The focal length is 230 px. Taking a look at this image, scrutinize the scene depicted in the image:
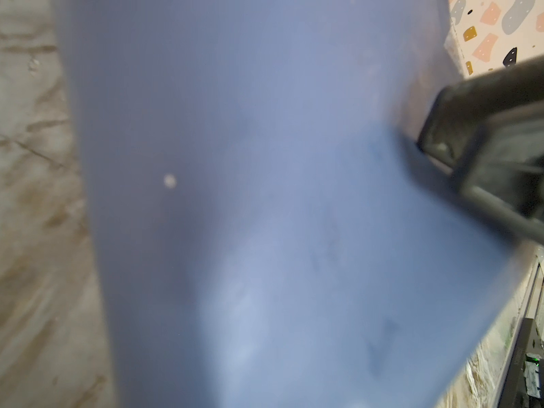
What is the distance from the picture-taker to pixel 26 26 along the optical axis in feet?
0.262

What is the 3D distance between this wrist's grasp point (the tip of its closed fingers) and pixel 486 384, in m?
0.296

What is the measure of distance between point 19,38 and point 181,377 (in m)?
0.120

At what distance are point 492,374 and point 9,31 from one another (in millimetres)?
440

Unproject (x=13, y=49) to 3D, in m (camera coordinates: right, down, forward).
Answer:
(-0.090, -0.050, 0.076)

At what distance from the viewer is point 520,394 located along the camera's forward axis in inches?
10.36

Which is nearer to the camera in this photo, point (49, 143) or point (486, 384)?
point (49, 143)

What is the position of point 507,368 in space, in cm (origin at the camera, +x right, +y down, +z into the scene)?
(28.1, 18.4, 28.4)

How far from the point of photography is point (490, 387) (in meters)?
0.245

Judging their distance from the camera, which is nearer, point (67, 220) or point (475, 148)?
point (475, 148)

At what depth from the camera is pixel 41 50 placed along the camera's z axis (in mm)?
81

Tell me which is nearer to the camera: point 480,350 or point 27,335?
point 27,335

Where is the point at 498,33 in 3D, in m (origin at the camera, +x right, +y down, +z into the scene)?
(0.436, -0.307, 0.493)

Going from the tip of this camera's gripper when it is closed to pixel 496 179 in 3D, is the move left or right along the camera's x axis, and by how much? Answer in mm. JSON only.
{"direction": "right", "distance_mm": 52}

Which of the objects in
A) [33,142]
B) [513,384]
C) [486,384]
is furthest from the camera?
[513,384]

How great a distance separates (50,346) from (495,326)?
0.422 metres

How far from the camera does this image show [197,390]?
0.063 meters

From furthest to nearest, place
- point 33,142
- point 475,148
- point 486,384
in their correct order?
point 486,384
point 33,142
point 475,148

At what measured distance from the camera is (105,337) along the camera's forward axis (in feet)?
0.237

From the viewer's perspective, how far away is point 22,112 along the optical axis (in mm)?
73

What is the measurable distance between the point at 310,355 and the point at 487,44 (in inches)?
27.49

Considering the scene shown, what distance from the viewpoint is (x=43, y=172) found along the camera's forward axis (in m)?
0.073

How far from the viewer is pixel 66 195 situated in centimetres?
7.5

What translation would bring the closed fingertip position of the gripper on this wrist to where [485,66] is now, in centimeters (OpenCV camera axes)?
(44.0, -31.7, 42.2)

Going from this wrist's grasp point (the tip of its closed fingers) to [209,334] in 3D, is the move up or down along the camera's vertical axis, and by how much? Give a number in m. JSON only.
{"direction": "up", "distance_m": 0.023}

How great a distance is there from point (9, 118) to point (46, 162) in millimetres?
16
